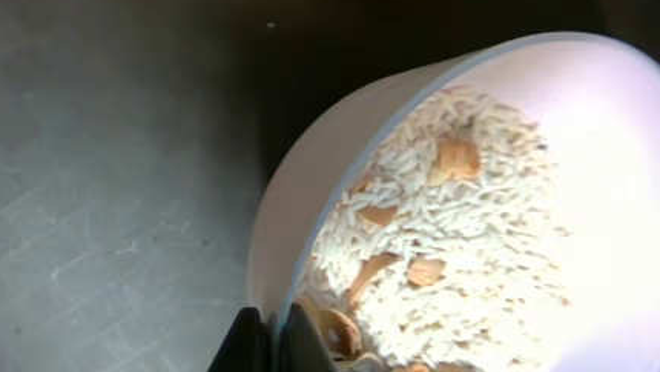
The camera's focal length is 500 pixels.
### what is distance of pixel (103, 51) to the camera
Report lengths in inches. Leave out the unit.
5.3

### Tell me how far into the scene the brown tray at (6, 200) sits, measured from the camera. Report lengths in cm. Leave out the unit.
13.8

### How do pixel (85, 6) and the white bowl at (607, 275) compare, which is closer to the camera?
pixel (85, 6)

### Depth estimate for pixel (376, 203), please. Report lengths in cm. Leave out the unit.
14.2

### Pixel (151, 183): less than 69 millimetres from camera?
No

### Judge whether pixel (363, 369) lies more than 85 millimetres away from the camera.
Yes

